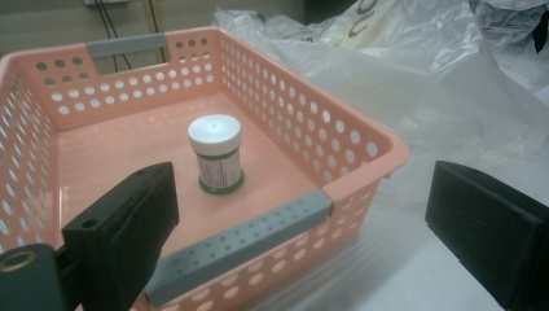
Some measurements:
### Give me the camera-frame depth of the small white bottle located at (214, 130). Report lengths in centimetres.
Roughly 21.3 centimetres.

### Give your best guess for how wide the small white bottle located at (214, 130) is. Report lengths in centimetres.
Roughly 3.1 centimetres.

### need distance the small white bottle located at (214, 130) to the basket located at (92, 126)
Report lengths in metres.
Roughly 0.189 metres.

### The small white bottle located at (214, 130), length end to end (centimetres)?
Roughly 6.5 centimetres.

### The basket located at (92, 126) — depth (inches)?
Roughly 12.4 inches.

